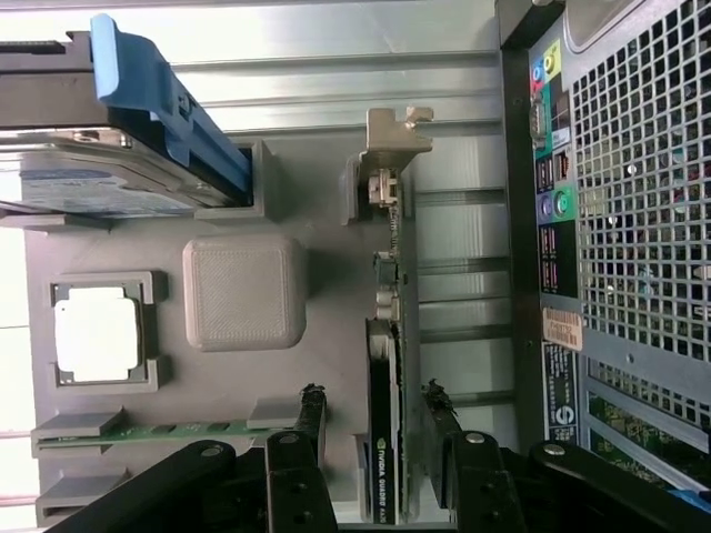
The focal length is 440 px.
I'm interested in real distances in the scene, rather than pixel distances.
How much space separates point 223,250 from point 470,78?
0.20m

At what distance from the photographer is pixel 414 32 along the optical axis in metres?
0.25

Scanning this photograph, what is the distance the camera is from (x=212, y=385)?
0.807ft

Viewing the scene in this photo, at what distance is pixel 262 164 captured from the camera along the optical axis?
8.09 inches

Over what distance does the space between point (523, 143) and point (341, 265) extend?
119 mm

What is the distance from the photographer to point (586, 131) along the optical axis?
188mm

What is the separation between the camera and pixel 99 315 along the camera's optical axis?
227mm

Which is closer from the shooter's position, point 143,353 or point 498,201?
point 143,353

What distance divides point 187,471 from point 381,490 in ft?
0.36

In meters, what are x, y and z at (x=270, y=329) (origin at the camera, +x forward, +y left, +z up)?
(0.106, 0.020, -0.014)

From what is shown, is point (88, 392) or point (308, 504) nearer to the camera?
point (308, 504)

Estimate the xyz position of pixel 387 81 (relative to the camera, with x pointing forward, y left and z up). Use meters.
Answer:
(0.250, -0.019, 0.109)

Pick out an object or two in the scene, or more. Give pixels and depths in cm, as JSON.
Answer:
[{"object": "gpu", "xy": [390, 289], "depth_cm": 17.8}]

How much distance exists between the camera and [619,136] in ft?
0.55

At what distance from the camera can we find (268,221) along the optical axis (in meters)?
0.23

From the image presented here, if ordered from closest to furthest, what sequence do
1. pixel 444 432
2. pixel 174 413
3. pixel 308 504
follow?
pixel 308 504 < pixel 444 432 < pixel 174 413

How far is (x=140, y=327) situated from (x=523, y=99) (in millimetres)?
238

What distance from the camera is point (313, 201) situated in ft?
0.81
